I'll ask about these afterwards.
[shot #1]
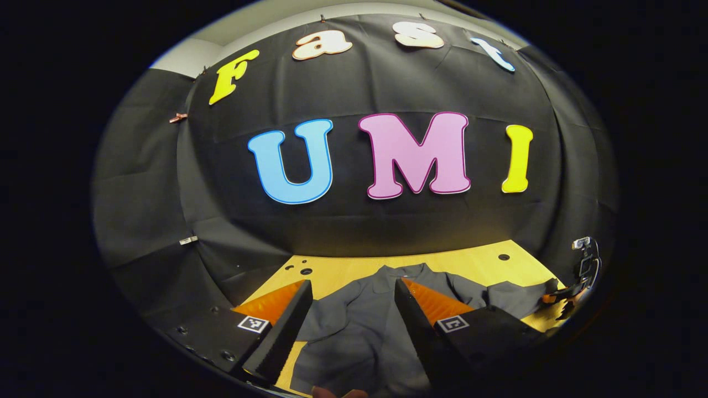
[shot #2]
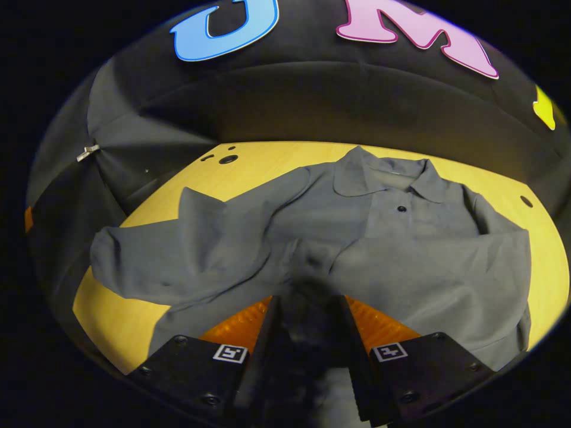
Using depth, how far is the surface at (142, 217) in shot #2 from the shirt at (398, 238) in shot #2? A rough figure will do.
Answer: ~49cm
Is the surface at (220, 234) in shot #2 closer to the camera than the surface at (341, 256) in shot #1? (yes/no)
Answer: yes
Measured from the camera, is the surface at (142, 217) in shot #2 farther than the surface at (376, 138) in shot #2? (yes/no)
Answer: no
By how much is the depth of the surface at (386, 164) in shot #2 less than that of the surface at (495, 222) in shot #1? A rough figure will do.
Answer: 23cm
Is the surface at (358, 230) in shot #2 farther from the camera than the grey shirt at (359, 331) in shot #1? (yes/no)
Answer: no
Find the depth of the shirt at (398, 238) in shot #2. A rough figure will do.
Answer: ~21cm
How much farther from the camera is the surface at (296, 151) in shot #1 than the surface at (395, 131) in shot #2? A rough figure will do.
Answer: 18cm
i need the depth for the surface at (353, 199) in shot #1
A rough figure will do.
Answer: ~62cm
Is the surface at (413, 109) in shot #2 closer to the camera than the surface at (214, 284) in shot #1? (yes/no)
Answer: yes
